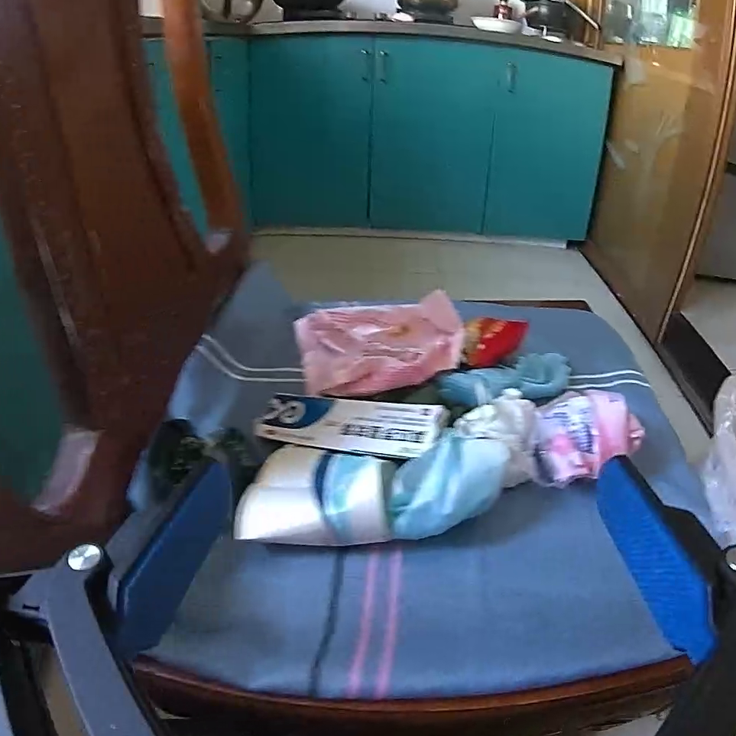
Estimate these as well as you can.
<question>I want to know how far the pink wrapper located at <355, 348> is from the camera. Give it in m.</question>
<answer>~0.389 m.</answer>
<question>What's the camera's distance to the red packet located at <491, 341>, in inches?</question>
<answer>~15.6 in.</answer>
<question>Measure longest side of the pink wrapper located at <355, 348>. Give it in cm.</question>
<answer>~14.2 cm.</answer>
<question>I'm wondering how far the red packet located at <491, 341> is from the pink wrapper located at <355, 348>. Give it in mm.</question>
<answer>~115 mm.</answer>
